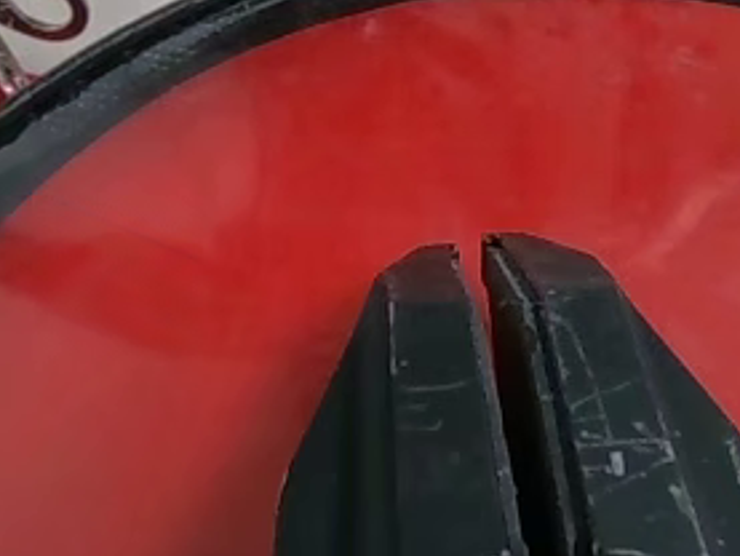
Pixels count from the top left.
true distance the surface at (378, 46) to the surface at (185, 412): 5 cm
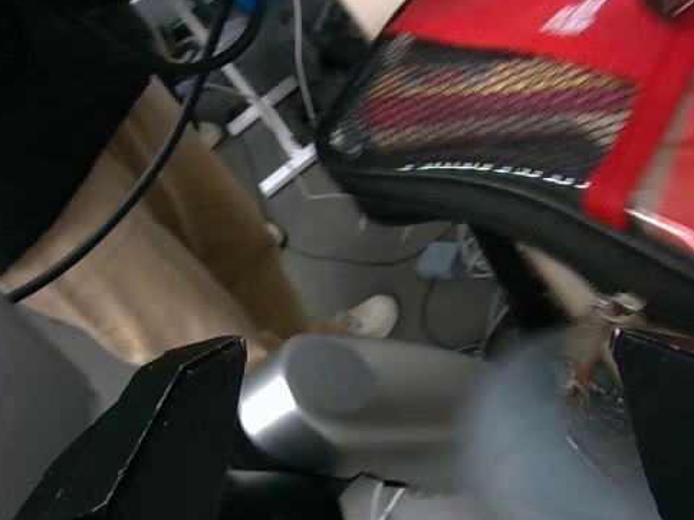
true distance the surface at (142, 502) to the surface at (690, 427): 7 cm
